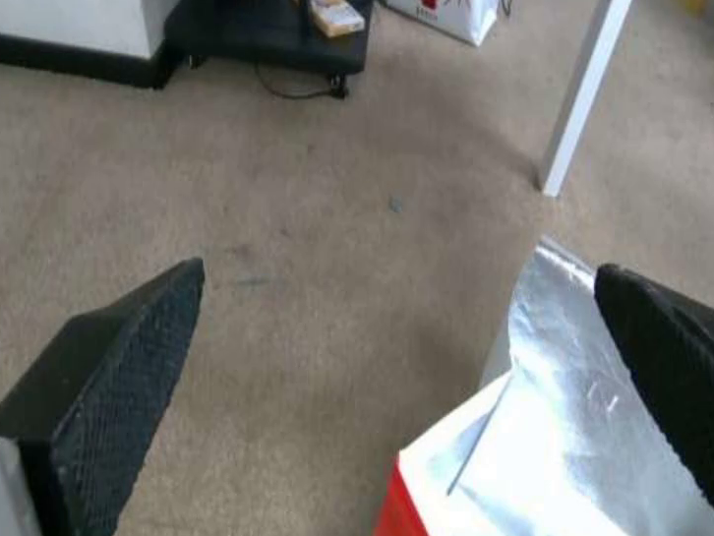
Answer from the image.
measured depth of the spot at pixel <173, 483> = 53 centimeters.
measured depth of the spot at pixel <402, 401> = 62 centimeters.
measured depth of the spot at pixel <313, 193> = 84 centimeters.
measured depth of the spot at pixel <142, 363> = 8 centimeters.
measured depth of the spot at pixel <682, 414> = 9 centimeters.
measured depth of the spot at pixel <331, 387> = 62 centimeters.
